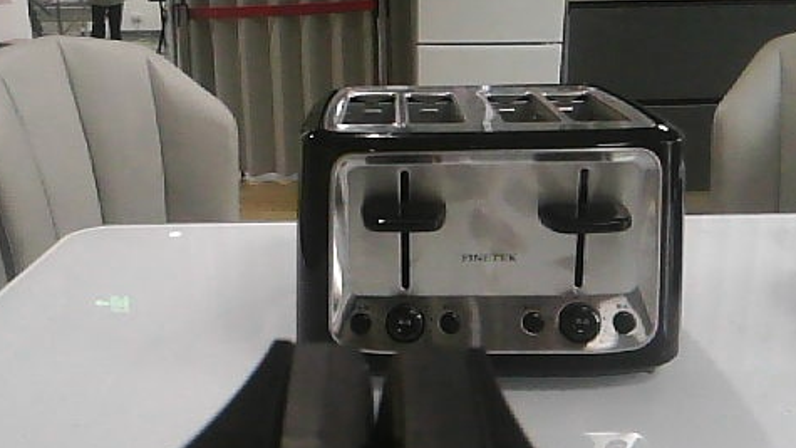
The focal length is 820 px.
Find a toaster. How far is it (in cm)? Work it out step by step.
Location: (503, 220)
Opposite edges: (298, 221), (680, 232)
Size in pixels = sqrt((680 - 298)**2 + (232 - 221)**2) = 382 px
Real size ~ 24.9 cm
Distance = focal length * real size / size in pixels = 820 * 24.9 / 382 = 53.5 cm
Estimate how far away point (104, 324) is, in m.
0.69
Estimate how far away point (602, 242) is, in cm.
53.7
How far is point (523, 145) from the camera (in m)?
0.52
